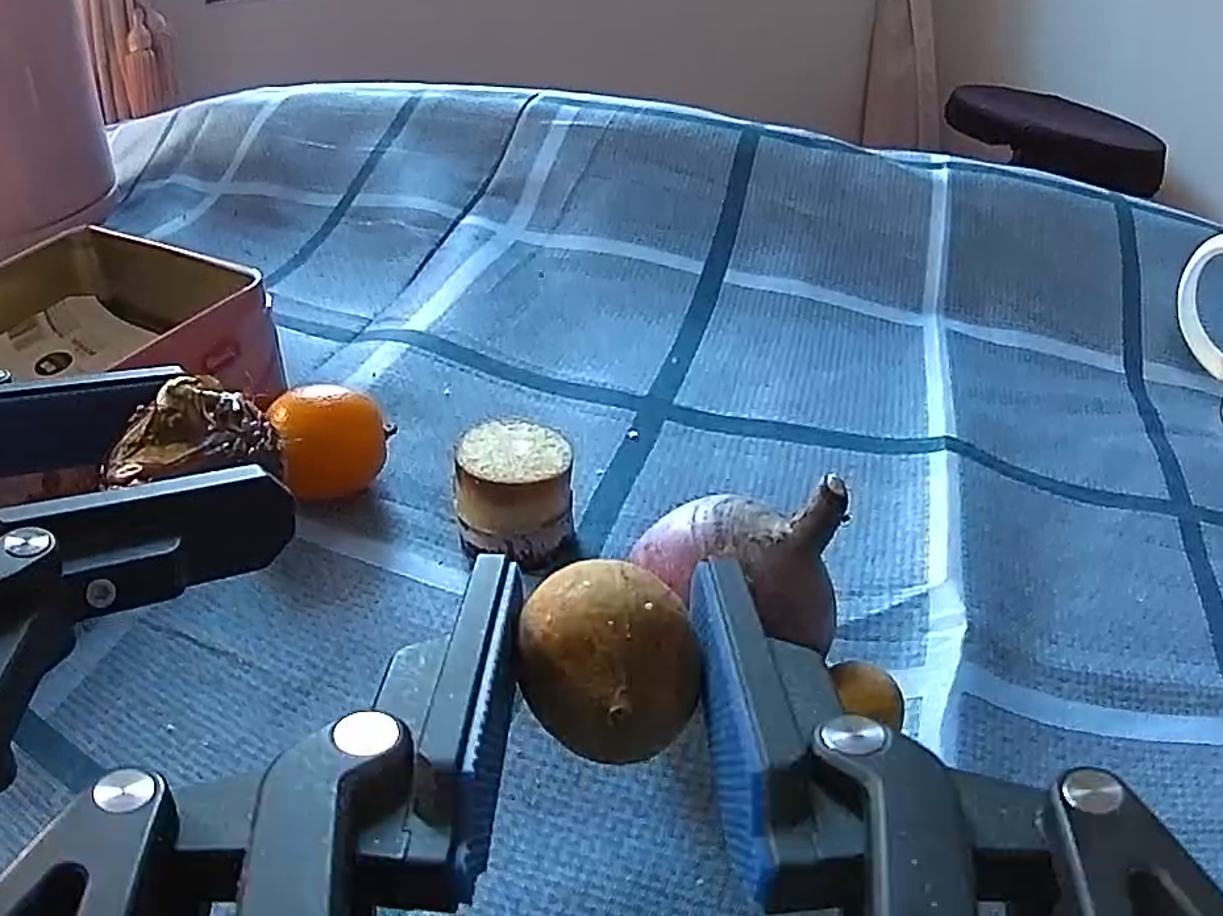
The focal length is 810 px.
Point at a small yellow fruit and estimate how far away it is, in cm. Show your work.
Pixel: (329, 428)
Edge pixels: (321, 385), (348, 494)
Span in the image = √((348 - 321)² + (494 - 385)²) = 112 px
Actual span ≈ 3.4 cm
Distance from the camera = focal length · actual span / span in the image = 810 · 3.4 / 112 = 24.6 cm
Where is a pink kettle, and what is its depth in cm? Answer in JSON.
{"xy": [15, 166], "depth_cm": 39.5}
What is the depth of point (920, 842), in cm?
6.0
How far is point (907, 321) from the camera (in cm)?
34.2
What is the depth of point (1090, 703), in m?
0.171
